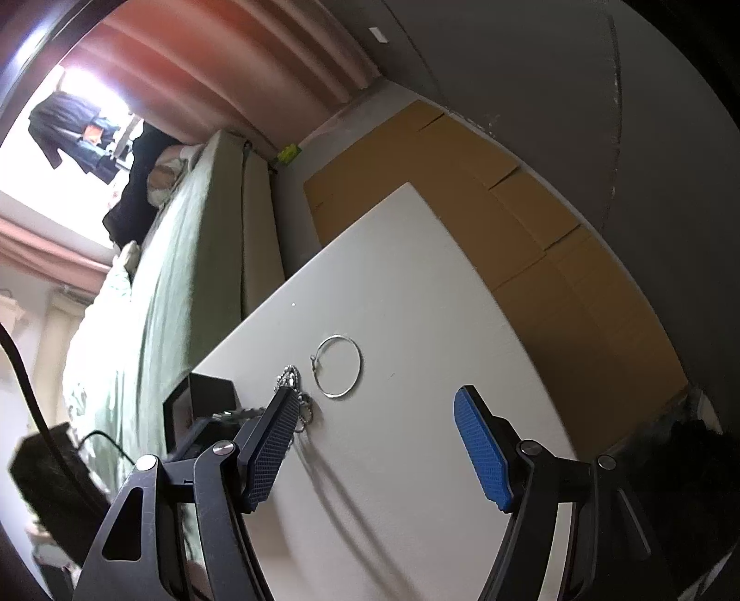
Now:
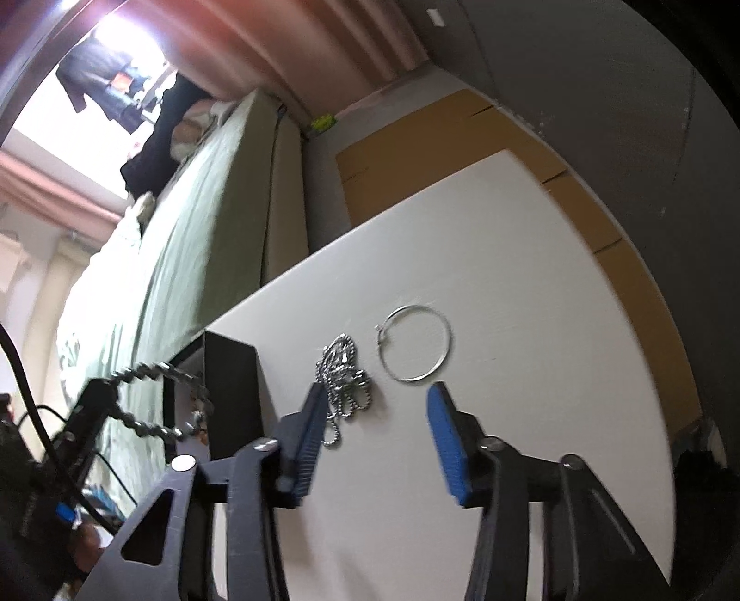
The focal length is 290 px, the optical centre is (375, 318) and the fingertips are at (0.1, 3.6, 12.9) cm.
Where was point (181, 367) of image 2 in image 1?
[175, 406]
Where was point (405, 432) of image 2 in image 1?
[341, 440]
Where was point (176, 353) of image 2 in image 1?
[170, 394]
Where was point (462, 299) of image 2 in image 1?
[369, 327]
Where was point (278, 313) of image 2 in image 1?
[245, 352]
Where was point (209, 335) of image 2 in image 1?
[193, 376]
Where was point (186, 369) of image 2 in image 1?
[179, 407]
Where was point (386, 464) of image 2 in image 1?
[329, 466]
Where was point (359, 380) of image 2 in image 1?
[301, 399]
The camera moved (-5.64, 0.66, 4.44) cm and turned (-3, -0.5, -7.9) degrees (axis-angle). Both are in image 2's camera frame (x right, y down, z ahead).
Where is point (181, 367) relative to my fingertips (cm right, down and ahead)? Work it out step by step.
In image 1: (175, 406)
Lens distortion: too large to triangulate
Estimated depth ≈ 25.5 cm
Right of the camera ≈ -20.7 cm
Down from the camera ≈ 5.2 cm
From the fingertips = (right, down, depth) − fingertips = (-20.7, 5.2, 25.5) − (0.1, 3.6, 12.9) = (-20.8, 1.6, 12.6) cm
If I closed now, would that point be between the fingertips? no
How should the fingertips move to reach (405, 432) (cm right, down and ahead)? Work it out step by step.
In image 1: (341, 440)
Lens distortion: too large to triangulate
Estimated depth ≈ 16.6 cm
Right of the camera ≈ 1.9 cm
Down from the camera ≈ 6.9 cm
From the fingertips = (right, down, depth) − fingertips = (1.9, 6.9, 16.6) − (0.1, 3.6, 12.9) = (1.8, 3.3, 3.7) cm
If I closed now, would that point be between the fingertips? no
